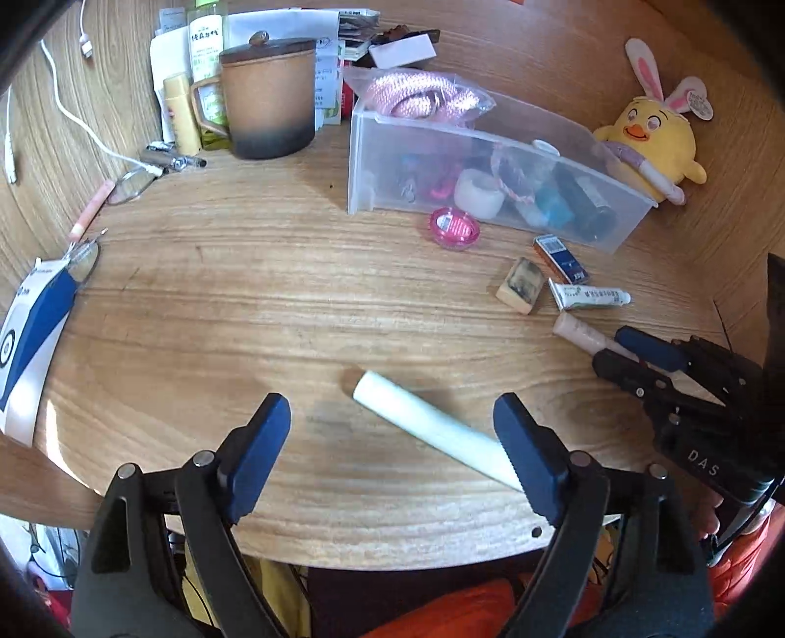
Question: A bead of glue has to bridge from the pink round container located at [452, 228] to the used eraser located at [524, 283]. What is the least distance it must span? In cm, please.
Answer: 3.1 centimeters

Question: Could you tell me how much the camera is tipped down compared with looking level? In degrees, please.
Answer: 57°

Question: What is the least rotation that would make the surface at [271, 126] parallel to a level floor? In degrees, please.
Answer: 89°

